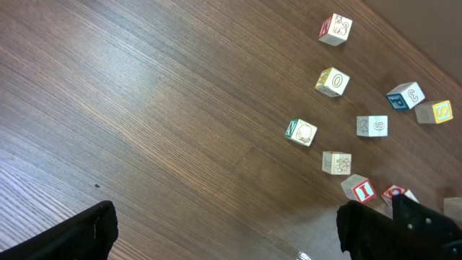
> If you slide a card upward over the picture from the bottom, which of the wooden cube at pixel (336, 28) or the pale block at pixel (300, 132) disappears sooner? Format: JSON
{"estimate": "the pale block"}
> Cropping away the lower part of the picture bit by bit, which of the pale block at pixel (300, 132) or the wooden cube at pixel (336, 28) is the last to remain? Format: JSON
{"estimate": "the wooden cube"}
